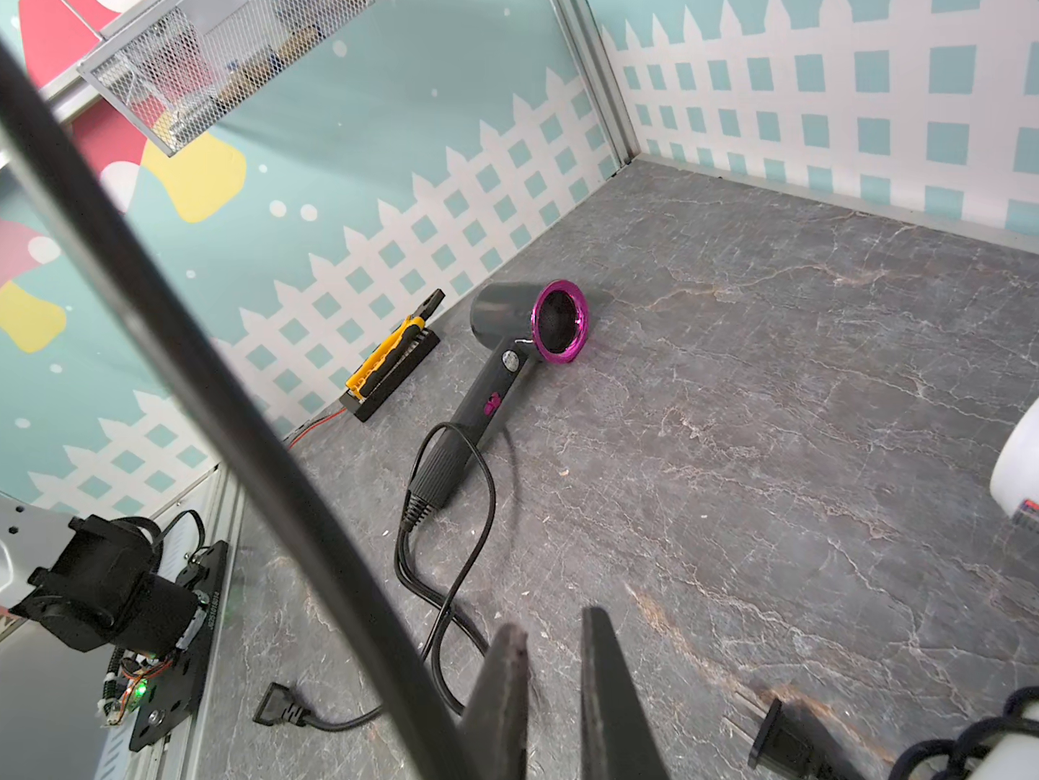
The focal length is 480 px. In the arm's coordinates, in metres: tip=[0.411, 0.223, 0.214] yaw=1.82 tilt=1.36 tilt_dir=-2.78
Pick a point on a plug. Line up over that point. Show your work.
Plug: at (278, 711)
Going straight down, the gripper lands at: (547, 662)
Gap right in the image ≈ -0.325 m
Gap up in the image ≈ 0.090 m, after correcting for the viewing angle (in raw pixels, the point is below the landing spot)
Image right, in the arm's axes = (cos(yaw), sin(yaw)) = (cos(1.82), sin(1.82)) = (-0.247, 0.969)
Image up, in the arm's axes = (-sin(yaw), cos(yaw)) = (-0.969, -0.247)
Move = gap right × image right + gap up × image up = -0.325 × (-0.247, 0.969) + 0.090 × (-0.969, -0.247) = (-0.007, -0.337) m
Target = tip + move = (0.411, 0.223) + (-0.007, -0.337) = (0.404, -0.114) m
Length of the move = √((-0.007)² + (-0.337)²) = 0.337 m
Lined up before moving (within 0.02 m)? 0.337 ≥ 0.02, so no
